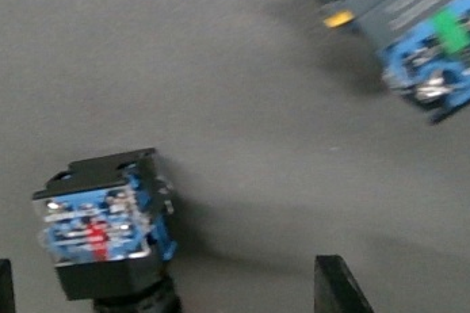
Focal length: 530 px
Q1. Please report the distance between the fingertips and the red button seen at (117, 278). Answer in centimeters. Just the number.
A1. 1.6

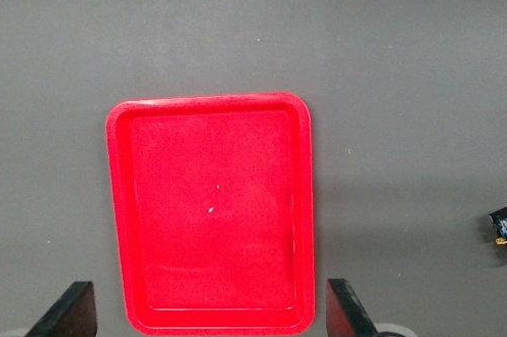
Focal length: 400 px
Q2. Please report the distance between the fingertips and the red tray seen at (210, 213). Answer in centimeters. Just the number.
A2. 39.1

